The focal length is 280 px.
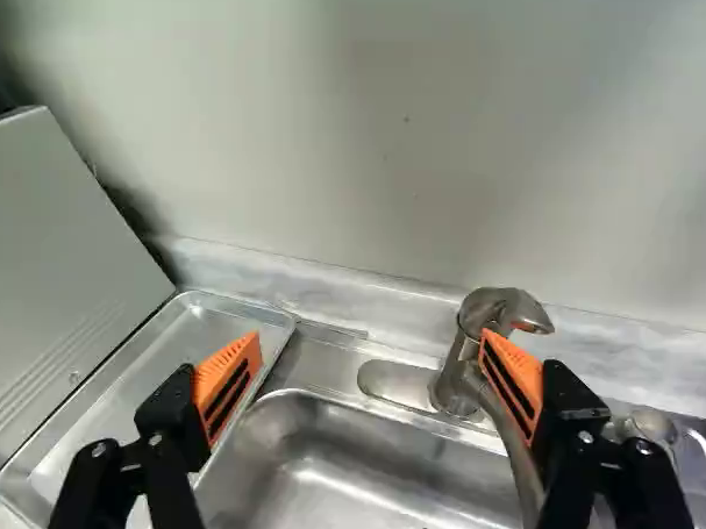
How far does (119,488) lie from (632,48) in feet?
1.195

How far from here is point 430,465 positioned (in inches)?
13.26

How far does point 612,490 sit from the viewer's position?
0.303 ft

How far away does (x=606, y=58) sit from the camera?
0.582 ft

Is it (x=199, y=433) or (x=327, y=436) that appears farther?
(x=327, y=436)

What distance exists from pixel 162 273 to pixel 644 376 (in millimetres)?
676

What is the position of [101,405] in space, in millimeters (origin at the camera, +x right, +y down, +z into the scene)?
(-331, 186, 363)

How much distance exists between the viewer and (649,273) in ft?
0.833

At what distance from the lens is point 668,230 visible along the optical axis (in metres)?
0.225

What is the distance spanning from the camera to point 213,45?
0.863 feet

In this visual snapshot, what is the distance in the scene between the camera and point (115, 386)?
0.381 meters

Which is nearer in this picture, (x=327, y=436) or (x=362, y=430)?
(x=362, y=430)

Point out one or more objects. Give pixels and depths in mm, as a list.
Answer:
- faucet (456, 362): 261 mm
- metal tray (185, 333): 442 mm
- sink basin (357, 484): 415 mm

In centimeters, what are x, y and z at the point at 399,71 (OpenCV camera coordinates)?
(3.8, -15.7, 22.6)

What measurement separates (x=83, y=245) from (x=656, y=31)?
562 millimetres

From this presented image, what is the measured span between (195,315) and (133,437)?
7.29 inches

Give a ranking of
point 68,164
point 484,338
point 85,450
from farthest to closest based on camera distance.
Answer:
point 68,164 > point 484,338 > point 85,450

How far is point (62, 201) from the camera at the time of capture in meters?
0.314
